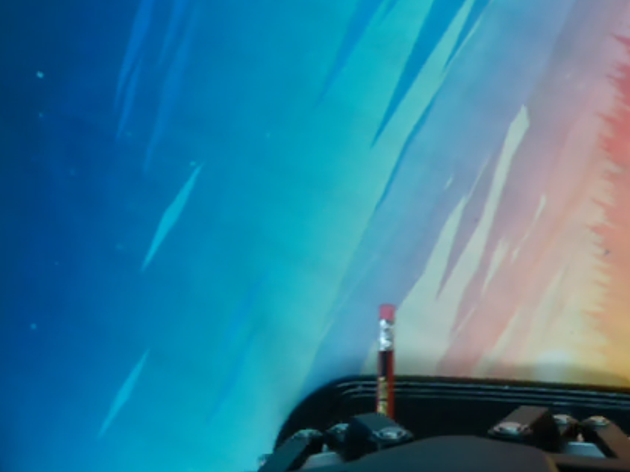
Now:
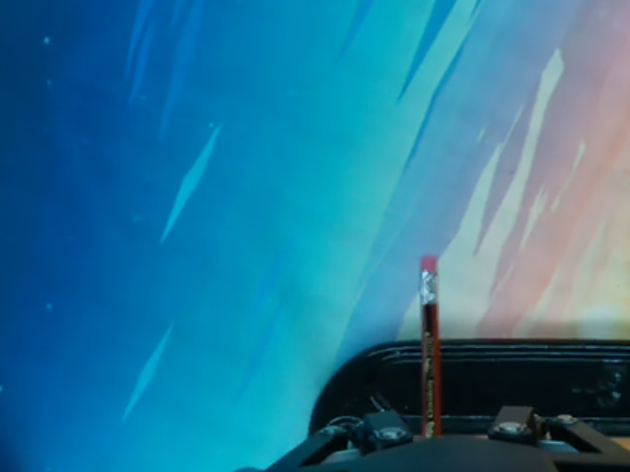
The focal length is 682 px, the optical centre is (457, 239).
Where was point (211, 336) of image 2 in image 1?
[184, 361]
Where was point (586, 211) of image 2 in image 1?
[545, 259]
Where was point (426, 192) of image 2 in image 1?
[393, 235]
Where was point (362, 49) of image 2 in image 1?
[339, 97]
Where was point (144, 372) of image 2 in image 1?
[120, 392]
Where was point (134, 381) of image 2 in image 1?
[110, 400]
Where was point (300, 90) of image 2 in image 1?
[278, 133]
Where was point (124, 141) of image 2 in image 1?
[110, 174]
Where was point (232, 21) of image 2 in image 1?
[216, 66]
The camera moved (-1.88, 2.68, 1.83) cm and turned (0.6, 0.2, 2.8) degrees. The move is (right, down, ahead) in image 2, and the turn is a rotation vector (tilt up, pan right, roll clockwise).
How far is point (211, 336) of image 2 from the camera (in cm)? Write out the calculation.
In image 1: (184, 361)
Lens distortion: small
Corrected for the turn = (184, 361) rotated by (-0.6, -0.2, -2.8) degrees = (187, 382)
Disparity in y = 382 - 336 = 46 px
Pixels from centre = 382 - 239 = 143 px
Depth = (focal length · move down - pixels from centre · move ahead) / disparity = (682 · 2.68 - 143 · 1.83) / 46 = (1827.76 - 261.69) / 46 = 1566.07 / 46 = 34.0 cm
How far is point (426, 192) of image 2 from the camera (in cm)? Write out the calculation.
In image 1: (393, 235)
Lens distortion: small
Corrected for the turn = (393, 235) rotated by (-0.6, -0.2, -2.8) degrees = (391, 245)
Disparity in y = 245 - 192 = 53 px
Pixels from centre = 245 - 239 = 6 px
Depth = (focal length · move down - pixels from centre · move ahead) / disparity = (682 · 2.68 - 6 · 1.83) / 53 = (1827.76 - 10.98) / 53 = 1816.78 / 53 = 34.3 cm
